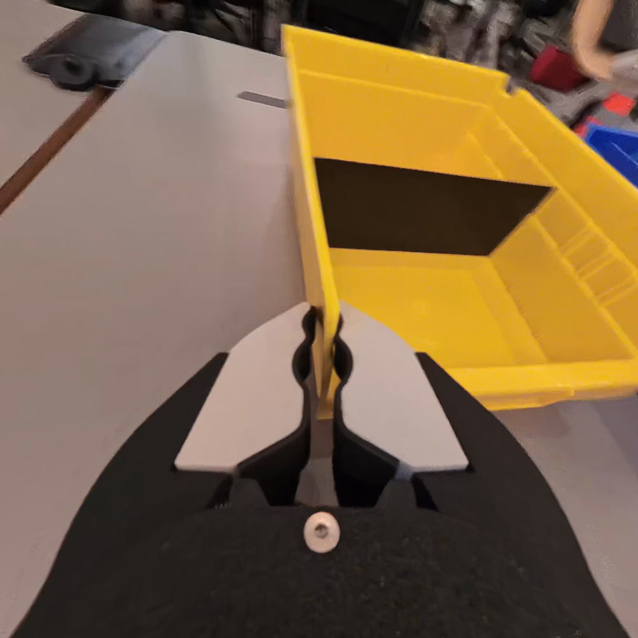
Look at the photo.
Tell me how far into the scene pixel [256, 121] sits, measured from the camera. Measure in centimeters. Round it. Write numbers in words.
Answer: thirty-six centimetres
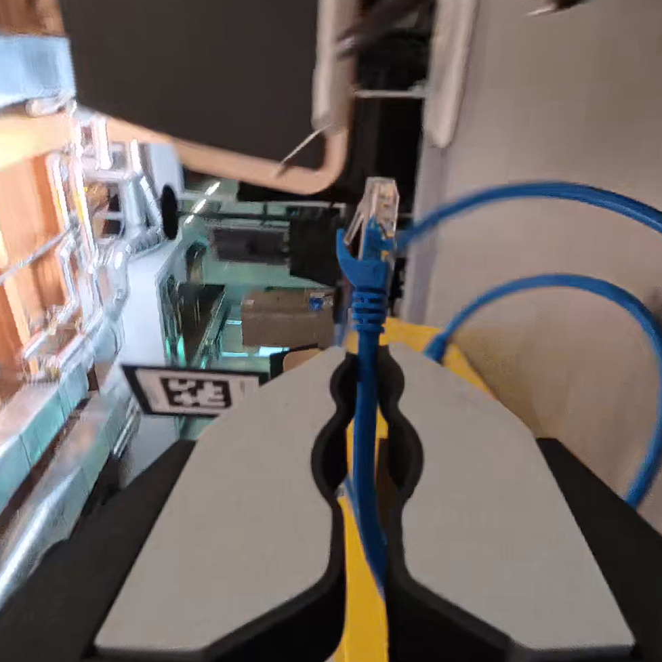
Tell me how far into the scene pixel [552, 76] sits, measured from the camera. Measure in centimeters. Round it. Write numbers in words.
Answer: thirty-four centimetres
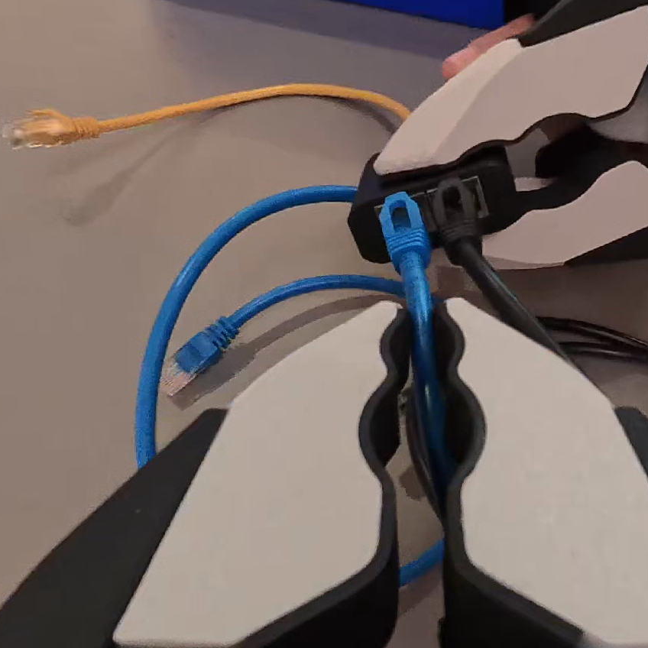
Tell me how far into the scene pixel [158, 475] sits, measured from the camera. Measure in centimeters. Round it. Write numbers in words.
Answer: nine centimetres
